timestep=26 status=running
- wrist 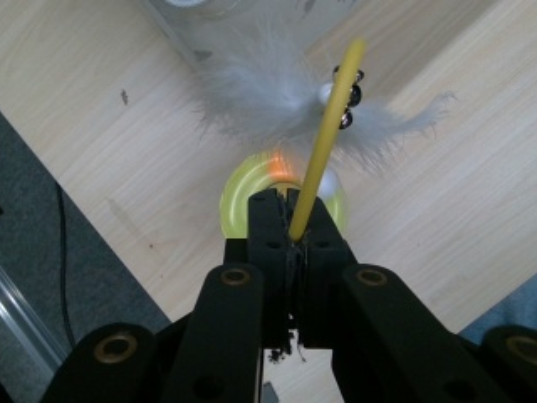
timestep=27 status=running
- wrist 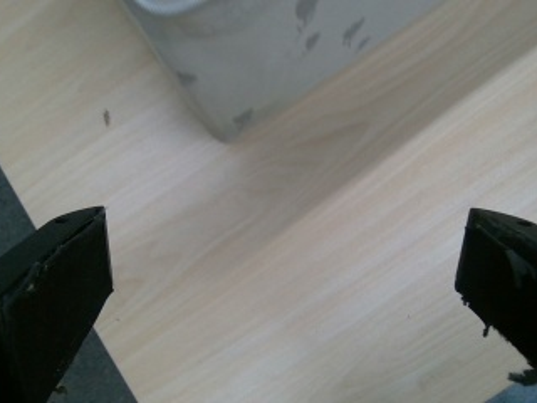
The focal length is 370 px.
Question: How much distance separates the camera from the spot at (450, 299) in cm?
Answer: Around 30.6cm.

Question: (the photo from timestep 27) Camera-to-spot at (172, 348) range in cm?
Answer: Around 31.2cm.

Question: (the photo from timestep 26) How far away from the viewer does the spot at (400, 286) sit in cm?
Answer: Around 7.4cm.

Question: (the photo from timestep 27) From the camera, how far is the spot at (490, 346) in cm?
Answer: Around 30.2cm.

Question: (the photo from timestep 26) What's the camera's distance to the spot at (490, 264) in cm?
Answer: Around 34.2cm.

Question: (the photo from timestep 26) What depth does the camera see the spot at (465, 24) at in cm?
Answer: Around 33.8cm.

